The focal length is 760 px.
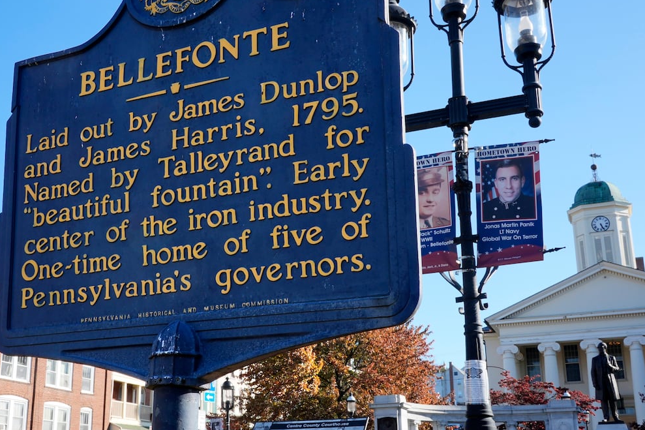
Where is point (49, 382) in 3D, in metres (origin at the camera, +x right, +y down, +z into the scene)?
(-16.84, 10.28, 45.72)

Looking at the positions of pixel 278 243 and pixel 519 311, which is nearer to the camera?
pixel 278 243

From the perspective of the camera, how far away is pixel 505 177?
12404 mm

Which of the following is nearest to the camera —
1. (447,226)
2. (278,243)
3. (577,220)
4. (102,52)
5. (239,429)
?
(278,243)

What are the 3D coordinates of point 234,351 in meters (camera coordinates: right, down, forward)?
(-0.64, 0.99, 5.45)

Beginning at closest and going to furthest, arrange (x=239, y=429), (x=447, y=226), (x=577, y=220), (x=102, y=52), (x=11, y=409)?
(x=102, y=52)
(x=447, y=226)
(x=239, y=429)
(x=11, y=409)
(x=577, y=220)

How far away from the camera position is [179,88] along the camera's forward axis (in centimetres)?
629

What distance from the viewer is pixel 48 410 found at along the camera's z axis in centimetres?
4552

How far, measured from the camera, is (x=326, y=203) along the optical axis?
5485 millimetres

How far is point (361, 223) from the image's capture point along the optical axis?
5308 millimetres

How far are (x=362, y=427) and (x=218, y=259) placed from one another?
520cm

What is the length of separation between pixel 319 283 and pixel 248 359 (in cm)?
74

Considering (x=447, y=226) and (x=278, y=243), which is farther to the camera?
(x=447, y=226)

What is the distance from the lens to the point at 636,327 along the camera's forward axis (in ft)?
190

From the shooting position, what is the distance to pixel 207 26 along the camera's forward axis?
20.8ft

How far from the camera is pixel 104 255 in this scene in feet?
20.0

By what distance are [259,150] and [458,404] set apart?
32336 mm

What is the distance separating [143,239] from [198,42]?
5.58ft

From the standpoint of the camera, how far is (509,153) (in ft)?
40.3

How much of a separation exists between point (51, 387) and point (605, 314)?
1579 inches

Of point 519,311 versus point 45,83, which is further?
point 519,311

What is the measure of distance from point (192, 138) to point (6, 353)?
2403 millimetres

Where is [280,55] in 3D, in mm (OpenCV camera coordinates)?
(-329, -1243, 5973)
